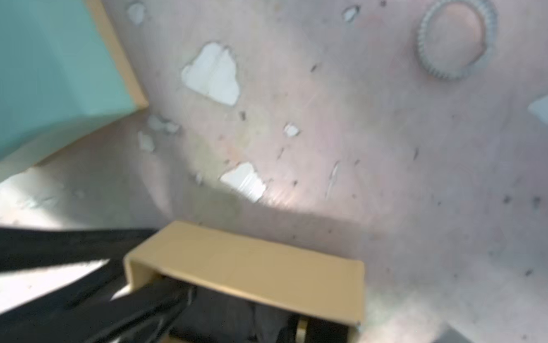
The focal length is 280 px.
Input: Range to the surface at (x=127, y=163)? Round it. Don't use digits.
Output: twelve centimetres
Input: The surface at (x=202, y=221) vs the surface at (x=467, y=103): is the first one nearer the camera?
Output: no
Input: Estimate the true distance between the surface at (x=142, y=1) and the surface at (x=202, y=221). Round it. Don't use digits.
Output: eight centimetres
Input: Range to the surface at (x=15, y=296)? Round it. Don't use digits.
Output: seventeen centimetres
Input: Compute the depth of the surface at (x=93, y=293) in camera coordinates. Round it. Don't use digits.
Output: ten centimetres
